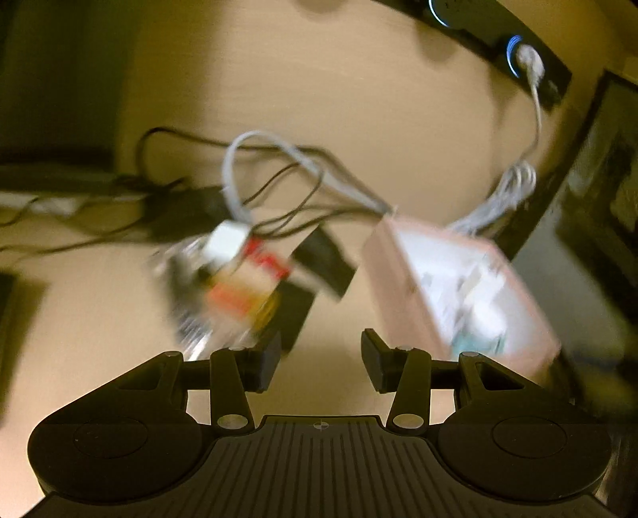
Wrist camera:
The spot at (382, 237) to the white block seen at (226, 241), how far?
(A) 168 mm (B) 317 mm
A
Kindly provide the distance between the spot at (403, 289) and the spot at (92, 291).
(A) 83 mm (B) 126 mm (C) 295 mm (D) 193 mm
C
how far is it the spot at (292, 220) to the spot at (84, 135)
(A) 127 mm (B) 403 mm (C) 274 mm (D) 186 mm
C
